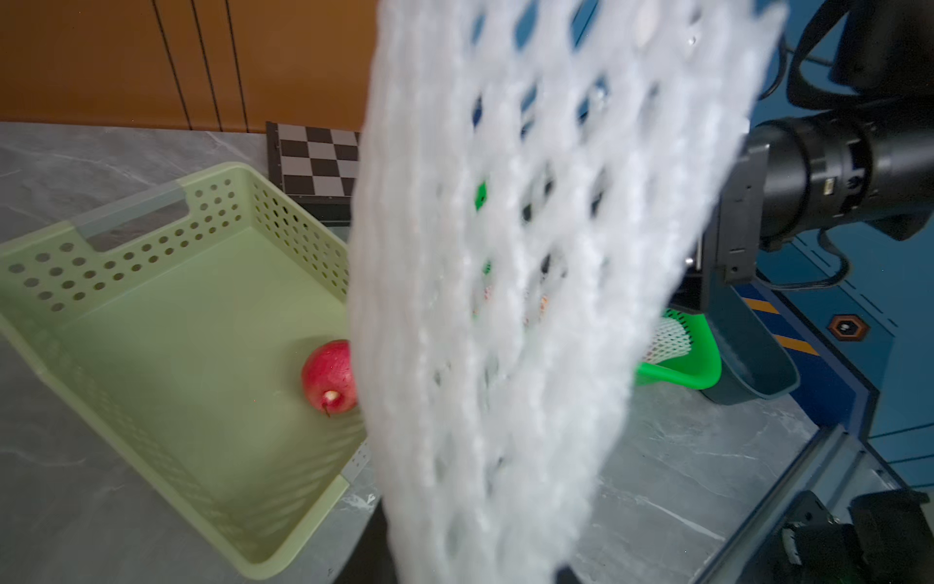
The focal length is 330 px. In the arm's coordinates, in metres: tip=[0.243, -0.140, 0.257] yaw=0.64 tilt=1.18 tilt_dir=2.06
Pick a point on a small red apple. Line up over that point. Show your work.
Small red apple: at (329, 384)
Spot straight below the gripper: (361, 537)
Error right in the image ≈ -0.051 m
Error up in the image ≈ 0.096 m
Image right, in the arm's axes = (cos(yaw), sin(yaw)) = (cos(0.64), sin(0.64)) = (0.802, 0.597)
Image up, in the arm's axes = (-sin(yaw), cos(yaw)) = (-0.597, 0.802)
Move = error right × image right + error up × image up = -0.051 × (0.802, 0.597) + 0.096 × (-0.597, 0.802) = (-0.098, 0.047) m
Target = tip + move = (0.243, -0.140) + (-0.098, 0.047) = (0.145, -0.093) m
Length of the move = √((-0.098)² + 0.047²) = 0.109 m
Lined up before moving (within 0.02 m)? 0.109 ≥ 0.02, so no
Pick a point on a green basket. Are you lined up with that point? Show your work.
Green basket: at (170, 331)
Spot straight below the gripper: (361, 537)
Error right in the image ≈ -0.203 m
Error up in the image ≈ 0.145 m
Image right, in the arm's axes = (cos(yaw), sin(yaw)) = (cos(0.64), sin(0.64)) = (0.802, 0.597)
Image up, in the arm's axes = (-sin(yaw), cos(yaw)) = (-0.597, 0.802)
Move = error right × image right + error up × image up = -0.203 × (0.802, 0.597) + 0.145 × (-0.597, 0.802) = (-0.249, -0.005) m
Target = tip + move = (0.243, -0.140) + (-0.249, -0.005) = (-0.006, -0.145) m
Length of the move = √((-0.249)² + (-0.005)²) = 0.249 m
Lined up (within 0.02 m)? 0.249 ≥ 0.02, so no
